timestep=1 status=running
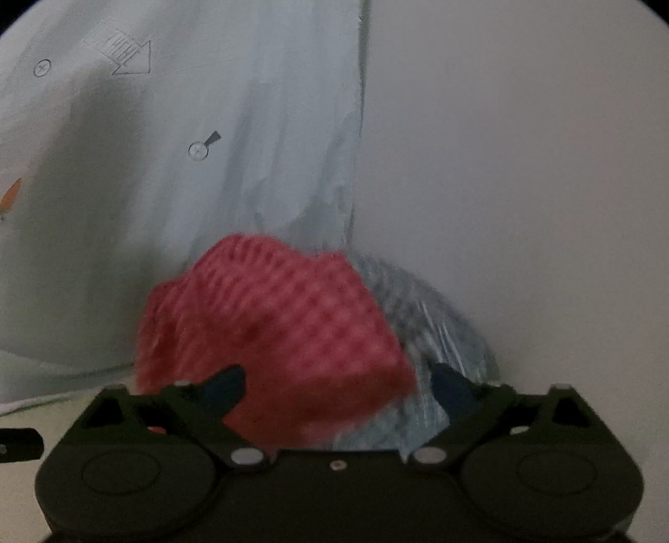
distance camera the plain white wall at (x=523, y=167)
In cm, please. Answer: 23.8 centimeters.
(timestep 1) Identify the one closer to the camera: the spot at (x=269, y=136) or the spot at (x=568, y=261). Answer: The spot at (x=568, y=261).
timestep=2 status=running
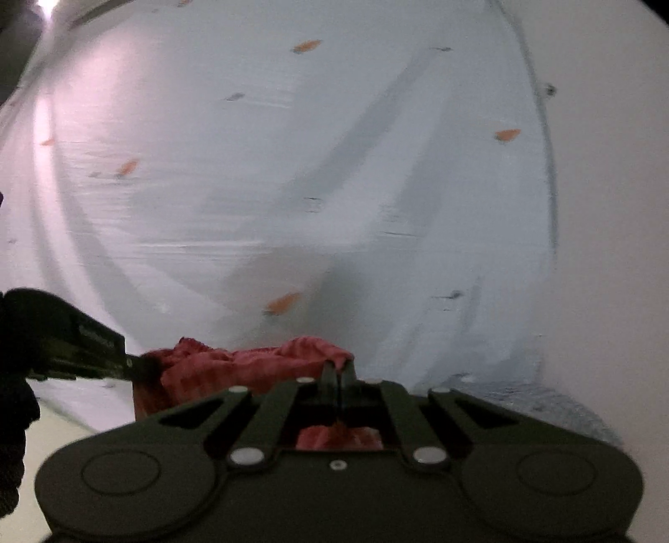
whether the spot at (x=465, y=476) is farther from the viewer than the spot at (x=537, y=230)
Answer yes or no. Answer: No.
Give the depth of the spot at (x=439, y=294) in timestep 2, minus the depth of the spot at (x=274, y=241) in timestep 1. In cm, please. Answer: 34.3 centimeters.
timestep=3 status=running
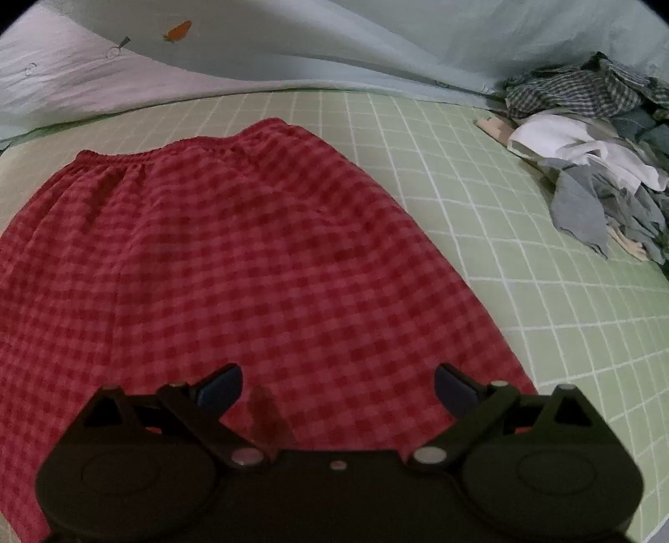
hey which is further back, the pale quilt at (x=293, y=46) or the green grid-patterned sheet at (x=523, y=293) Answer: The pale quilt.
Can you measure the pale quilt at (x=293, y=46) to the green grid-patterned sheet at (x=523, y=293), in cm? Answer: 44.2 centimeters.
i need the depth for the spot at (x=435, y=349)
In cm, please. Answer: 18.7 centimeters.
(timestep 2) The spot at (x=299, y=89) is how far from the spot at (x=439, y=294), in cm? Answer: 50.6 centimeters.
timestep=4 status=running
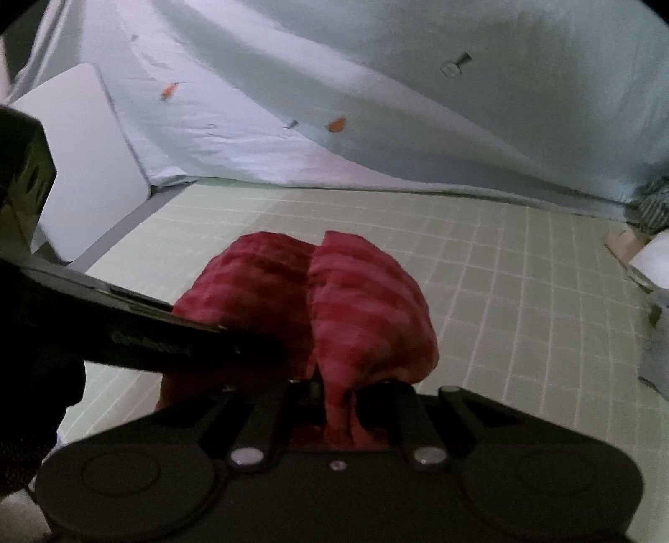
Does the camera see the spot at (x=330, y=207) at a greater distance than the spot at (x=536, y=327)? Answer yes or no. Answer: Yes.
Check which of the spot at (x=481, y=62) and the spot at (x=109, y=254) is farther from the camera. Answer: The spot at (x=109, y=254).
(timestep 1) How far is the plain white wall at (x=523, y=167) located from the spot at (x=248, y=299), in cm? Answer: 26.8 centimeters.
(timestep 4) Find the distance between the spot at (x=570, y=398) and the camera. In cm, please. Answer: 21.3 centimeters.
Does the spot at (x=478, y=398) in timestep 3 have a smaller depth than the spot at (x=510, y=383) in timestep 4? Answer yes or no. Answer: Yes.
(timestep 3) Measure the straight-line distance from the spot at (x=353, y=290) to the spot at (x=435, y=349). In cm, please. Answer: 6.7 centimeters.
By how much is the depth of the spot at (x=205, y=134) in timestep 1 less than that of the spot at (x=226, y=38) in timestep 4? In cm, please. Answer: 8.1 centimeters.
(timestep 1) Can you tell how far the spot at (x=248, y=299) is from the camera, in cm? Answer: 21.4 centimeters.
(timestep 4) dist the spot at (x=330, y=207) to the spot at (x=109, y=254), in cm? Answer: 56.6 centimeters.
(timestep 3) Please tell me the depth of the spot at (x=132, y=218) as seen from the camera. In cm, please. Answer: 21.1 centimeters.
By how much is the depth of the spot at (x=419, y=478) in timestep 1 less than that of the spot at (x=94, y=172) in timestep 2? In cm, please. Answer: 47.4 centimeters.
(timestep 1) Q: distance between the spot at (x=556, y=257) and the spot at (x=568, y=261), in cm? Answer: 1.4 centimeters.
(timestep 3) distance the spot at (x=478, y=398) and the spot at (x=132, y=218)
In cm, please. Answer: 26.8 centimeters.
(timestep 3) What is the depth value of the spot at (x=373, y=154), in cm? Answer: 31.4 centimeters.
